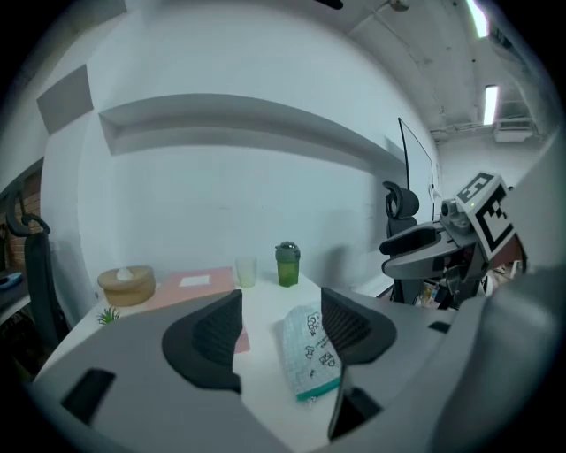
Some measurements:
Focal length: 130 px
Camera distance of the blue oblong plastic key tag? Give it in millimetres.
not in view

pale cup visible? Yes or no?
yes

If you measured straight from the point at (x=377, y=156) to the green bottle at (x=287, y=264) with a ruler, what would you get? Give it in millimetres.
1157

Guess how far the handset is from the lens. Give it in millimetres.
handset not found

